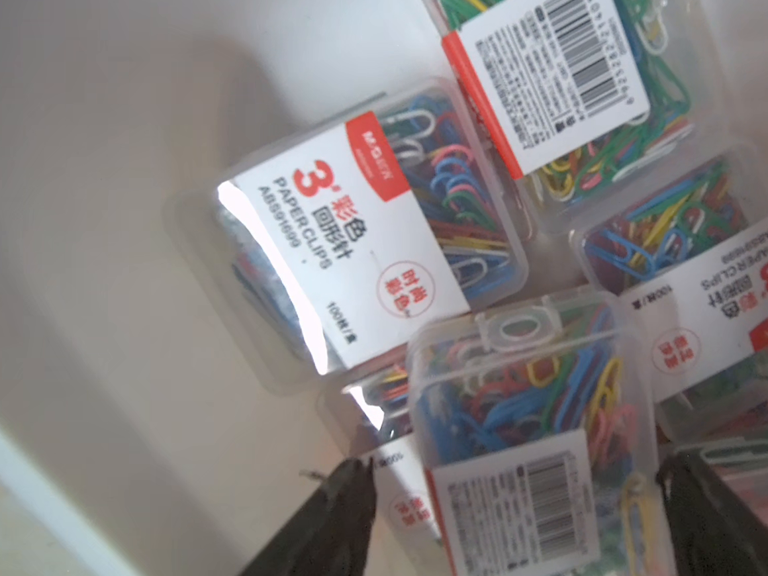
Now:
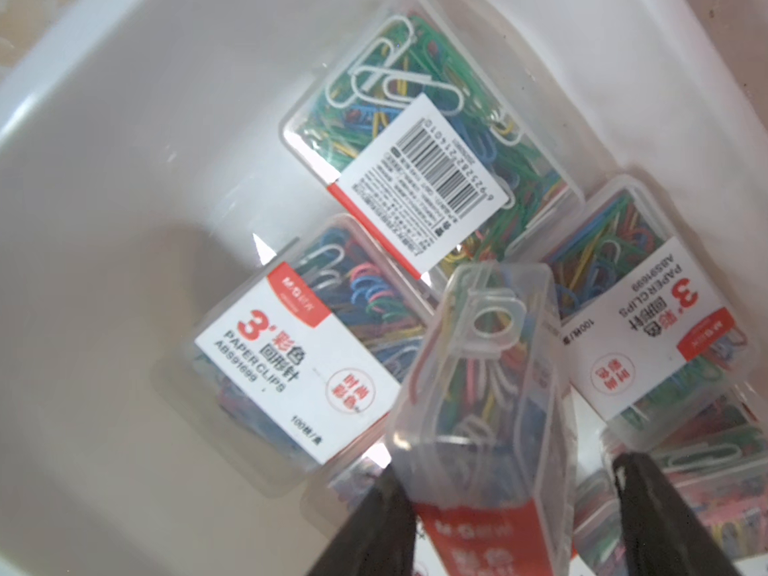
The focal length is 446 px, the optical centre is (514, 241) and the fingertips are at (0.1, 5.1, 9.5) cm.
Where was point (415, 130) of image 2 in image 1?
out of view
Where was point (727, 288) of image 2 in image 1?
out of view
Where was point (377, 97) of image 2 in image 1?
out of view
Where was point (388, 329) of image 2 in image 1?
[459, 232]
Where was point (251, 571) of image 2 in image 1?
[250, 469]
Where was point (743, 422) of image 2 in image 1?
out of view
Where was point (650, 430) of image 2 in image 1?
[693, 419]
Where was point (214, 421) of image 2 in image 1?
[226, 287]
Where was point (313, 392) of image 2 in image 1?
[363, 279]
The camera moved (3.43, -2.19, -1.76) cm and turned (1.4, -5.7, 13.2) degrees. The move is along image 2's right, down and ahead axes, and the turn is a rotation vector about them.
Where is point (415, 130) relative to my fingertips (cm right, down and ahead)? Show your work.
Same point in image 1: out of view, so can't triangulate
Estimated depth: about 11.3 cm
Right of the camera: about -2.5 cm
Down from the camera: about -2.6 cm
Offset = (right, down, depth) - fingertips = (-2.5, -2.6, 11.3) - (0.1, 5.1, 9.5) = (-2.6, -7.7, 1.8) cm
Between the fingers? no
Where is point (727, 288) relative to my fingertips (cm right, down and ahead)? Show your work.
Same point in image 1: out of view, so can't triangulate
Estimated depth: about 13.4 cm
Right of the camera = (x - centre x) * depth / focal length = (727 - 514) * 13.4 / 446 = 6.4 cm
Down from the camera = (y - centre y) * depth / focal length = (288 - 241) * 13.4 / 446 = 1.4 cm
Offset = (right, down, depth) - fingertips = (6.4, 1.4, 13.4) - (0.1, 5.1, 9.5) = (6.3, -3.7, 3.9) cm
Between the fingers? no
